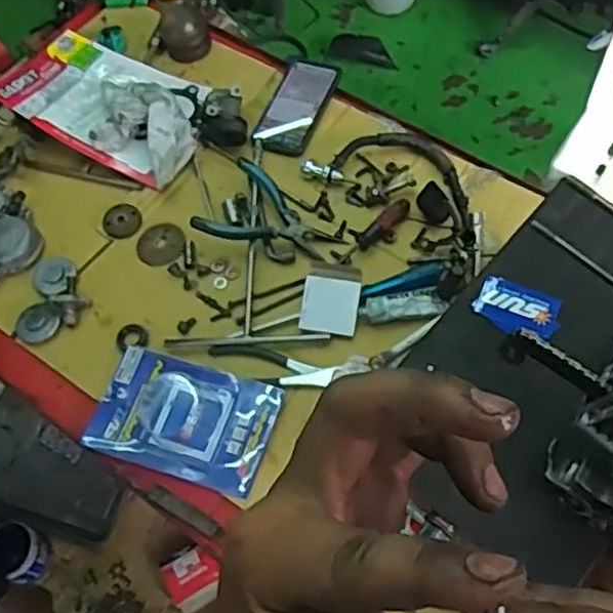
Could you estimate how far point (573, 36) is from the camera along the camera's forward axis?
1.91 m

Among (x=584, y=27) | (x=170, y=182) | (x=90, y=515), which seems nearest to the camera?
(x=170, y=182)

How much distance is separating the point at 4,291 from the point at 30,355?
0.344 ft

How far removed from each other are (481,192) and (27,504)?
4.004 feet

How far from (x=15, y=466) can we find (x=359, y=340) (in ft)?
3.62

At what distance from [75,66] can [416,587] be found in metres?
1.09

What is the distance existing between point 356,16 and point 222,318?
162.9cm

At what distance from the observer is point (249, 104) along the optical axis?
1078 millimetres

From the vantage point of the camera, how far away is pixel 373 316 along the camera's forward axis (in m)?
0.84

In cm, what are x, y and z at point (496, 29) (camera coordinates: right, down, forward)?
(55.9, -81.0, 204.9)

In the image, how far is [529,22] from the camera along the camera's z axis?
1985 mm

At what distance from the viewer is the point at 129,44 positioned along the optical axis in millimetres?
1158

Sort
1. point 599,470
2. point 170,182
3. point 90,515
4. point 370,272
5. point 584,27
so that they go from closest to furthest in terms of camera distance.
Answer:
point 599,470 < point 370,272 < point 170,182 < point 90,515 < point 584,27

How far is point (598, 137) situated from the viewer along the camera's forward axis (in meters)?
1.33

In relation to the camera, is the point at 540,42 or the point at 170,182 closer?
the point at 170,182

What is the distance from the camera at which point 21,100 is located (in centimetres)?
103.2

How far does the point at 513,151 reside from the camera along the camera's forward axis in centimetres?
186.2

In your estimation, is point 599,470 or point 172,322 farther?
point 172,322

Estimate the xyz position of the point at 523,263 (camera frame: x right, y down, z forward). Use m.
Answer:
(0.213, -0.041, 0.678)

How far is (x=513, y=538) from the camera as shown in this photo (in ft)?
1.81

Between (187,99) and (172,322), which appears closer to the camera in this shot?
(172,322)

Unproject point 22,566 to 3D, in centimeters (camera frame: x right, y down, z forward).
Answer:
(-54.8, 50.6, 141.7)

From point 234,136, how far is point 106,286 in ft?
0.89
